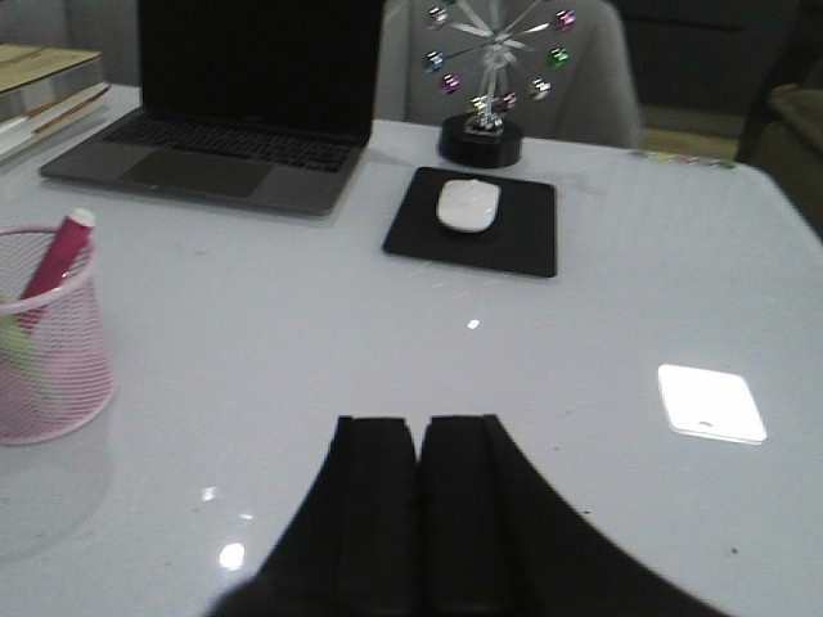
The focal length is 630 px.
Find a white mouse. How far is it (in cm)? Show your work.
Location: (467, 205)
Edge pixels: (438, 199), (495, 210)
Apparent span = sqrt((495 - 438)**2 + (210 - 199)**2) = 58 px
True span ~ 5.8 cm
Distance = focal length * true span / apparent span = 630 * 5.8 / 58 = 63.0 cm
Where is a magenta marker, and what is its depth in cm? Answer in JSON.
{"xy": [72, 234], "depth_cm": 36.6}
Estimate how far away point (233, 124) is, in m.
0.79
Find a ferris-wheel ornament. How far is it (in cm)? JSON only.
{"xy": [479, 138], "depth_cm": 77.2}
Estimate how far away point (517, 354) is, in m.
0.48
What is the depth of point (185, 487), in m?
0.36
